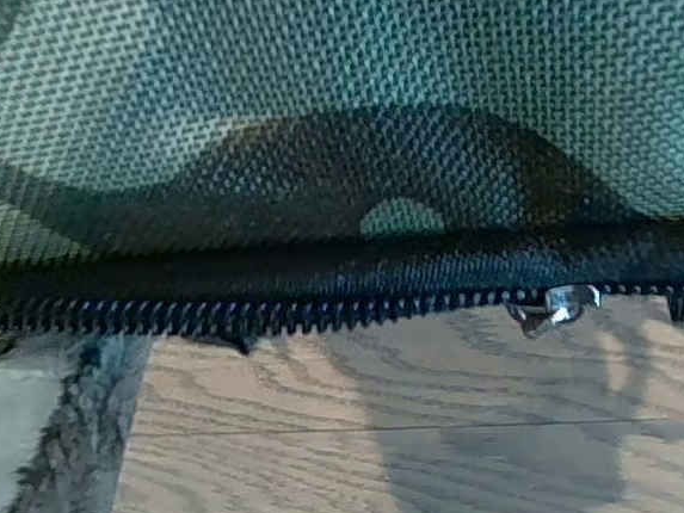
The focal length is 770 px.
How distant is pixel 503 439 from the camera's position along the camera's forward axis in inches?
11.56

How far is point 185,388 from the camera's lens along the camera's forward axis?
0.326 metres

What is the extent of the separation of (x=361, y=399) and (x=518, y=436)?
0.206ft

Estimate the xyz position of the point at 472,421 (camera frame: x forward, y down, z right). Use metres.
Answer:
(0.293, 0.064, 0.050)

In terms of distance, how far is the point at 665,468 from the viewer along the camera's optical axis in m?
0.279

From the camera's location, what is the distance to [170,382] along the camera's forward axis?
327 mm

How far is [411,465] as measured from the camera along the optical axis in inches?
12.30

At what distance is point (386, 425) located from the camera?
306 mm

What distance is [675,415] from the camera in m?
0.267

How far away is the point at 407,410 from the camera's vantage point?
299 millimetres

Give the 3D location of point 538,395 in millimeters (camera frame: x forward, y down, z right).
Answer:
(280, 52, 72)

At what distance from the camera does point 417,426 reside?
30.2 cm

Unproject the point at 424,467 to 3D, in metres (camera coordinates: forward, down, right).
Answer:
(0.311, 0.087, 0.034)
